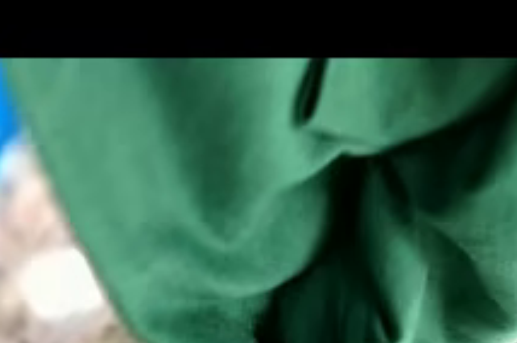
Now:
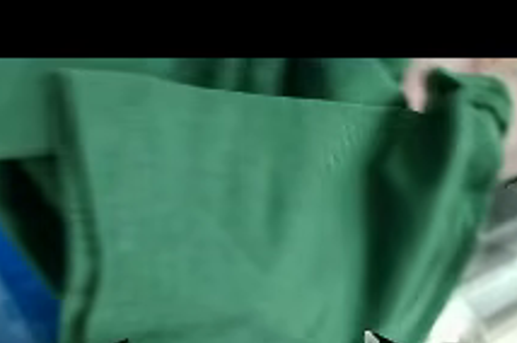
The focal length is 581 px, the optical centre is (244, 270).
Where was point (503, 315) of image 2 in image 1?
out of view
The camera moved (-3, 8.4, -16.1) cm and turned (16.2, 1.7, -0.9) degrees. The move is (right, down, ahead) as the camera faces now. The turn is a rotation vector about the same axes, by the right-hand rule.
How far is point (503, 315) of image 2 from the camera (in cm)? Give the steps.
Match in image 1: out of view, so can't triangulate
Estimated depth ≈ 52.0 cm
